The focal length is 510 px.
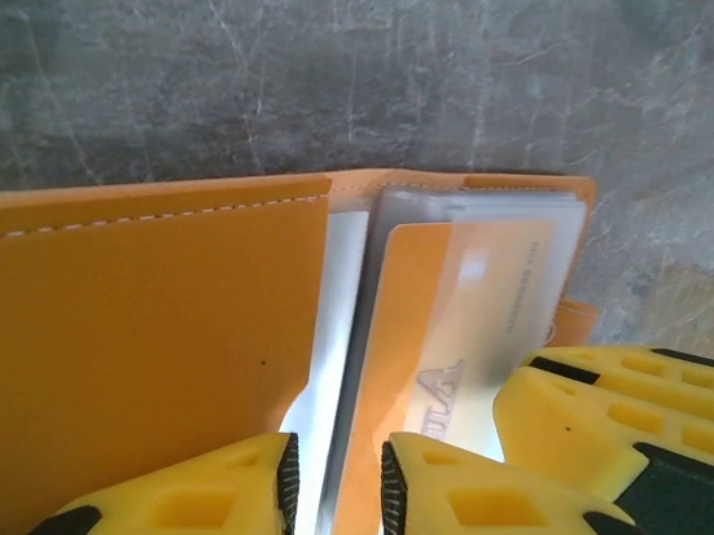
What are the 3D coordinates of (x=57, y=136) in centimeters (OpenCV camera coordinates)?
(-4.2, -1.8, 6.9)

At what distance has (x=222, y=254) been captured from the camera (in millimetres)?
74

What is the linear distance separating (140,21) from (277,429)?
2.85 inches

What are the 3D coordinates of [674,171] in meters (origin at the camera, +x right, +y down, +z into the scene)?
(0.119, -0.036, 0.195)

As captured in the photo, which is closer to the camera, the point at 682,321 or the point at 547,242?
the point at 547,242

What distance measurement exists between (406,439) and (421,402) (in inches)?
1.49

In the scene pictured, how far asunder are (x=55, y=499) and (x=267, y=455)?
3.0cm

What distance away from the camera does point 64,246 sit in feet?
0.20

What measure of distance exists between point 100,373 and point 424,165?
78mm

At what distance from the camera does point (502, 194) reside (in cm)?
11.9

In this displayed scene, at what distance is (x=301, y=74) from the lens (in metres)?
0.09

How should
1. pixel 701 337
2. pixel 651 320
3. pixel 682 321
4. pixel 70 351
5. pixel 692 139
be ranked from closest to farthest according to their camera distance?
1. pixel 70 351
2. pixel 692 139
3. pixel 651 320
4. pixel 682 321
5. pixel 701 337

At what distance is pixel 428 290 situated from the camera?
10.9cm

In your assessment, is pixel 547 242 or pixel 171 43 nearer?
pixel 171 43

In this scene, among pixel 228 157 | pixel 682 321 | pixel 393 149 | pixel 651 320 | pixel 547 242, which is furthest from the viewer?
pixel 682 321

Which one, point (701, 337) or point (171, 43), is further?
point (701, 337)

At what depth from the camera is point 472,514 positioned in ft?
0.24

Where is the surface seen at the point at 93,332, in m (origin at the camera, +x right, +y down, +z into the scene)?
(-0.035, 0.009, 0.065)

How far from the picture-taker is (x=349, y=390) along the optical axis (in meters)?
0.11

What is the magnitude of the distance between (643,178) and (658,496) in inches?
4.84

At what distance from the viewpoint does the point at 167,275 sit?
6.9 cm

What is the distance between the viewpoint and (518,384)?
0.414 feet
